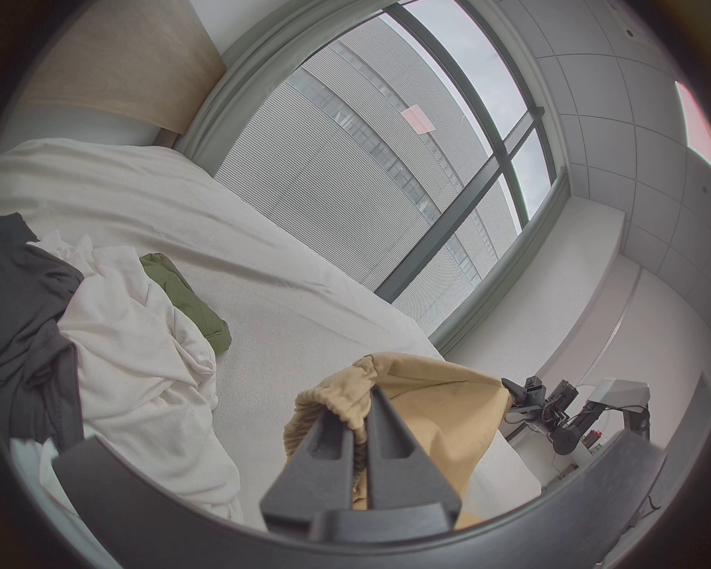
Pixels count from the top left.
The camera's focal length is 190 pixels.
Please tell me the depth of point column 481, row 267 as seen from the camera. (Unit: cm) 162
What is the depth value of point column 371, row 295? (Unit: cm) 116
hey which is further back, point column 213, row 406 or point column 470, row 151 point column 470, row 151
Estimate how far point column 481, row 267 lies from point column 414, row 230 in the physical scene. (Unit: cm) 84
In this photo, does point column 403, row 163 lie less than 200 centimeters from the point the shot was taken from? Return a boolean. true
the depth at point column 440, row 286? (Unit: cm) 154
